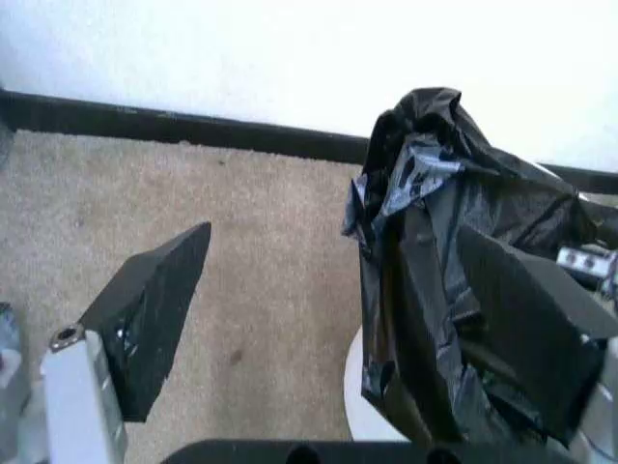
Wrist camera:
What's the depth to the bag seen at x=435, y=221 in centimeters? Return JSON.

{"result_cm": 25.2}

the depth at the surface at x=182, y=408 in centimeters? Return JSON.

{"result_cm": 40.5}

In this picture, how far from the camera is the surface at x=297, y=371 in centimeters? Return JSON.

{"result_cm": 46.3}

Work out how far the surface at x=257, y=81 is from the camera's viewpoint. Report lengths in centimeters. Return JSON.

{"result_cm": 52.8}

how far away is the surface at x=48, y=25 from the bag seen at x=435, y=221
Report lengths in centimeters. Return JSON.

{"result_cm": 54.1}

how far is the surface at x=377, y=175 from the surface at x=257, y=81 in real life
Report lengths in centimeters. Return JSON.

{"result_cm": 32.3}

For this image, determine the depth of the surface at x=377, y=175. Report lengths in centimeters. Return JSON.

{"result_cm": 28.8}

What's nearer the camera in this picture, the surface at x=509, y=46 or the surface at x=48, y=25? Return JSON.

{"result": "surface at x=48, y=25"}

